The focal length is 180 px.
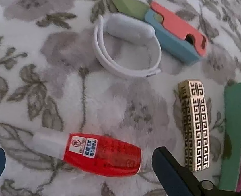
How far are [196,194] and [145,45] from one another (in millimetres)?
120

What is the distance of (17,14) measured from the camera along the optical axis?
0.434 feet

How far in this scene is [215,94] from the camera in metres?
0.174

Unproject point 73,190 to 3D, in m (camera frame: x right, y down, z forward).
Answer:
(-0.032, 0.070, 0.115)

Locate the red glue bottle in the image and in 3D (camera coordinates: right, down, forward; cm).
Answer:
(101, 154), at (-1.1, 3.6, 10.8)

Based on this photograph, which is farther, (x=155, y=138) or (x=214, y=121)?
(x=214, y=121)

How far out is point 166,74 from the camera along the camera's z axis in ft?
0.523

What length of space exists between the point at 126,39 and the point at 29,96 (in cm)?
9.6

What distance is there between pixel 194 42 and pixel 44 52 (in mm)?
141

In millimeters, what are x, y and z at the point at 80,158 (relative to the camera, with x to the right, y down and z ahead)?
(-24, 38, 104)

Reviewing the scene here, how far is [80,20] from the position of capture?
148 mm

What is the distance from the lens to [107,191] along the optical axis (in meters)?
0.122

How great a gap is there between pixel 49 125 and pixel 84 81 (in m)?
0.043

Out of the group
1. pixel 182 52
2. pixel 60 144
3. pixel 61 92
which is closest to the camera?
pixel 60 144

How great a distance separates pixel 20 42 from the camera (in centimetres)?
12.8

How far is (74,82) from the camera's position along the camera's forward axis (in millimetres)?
133

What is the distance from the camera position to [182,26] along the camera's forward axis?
15.7cm
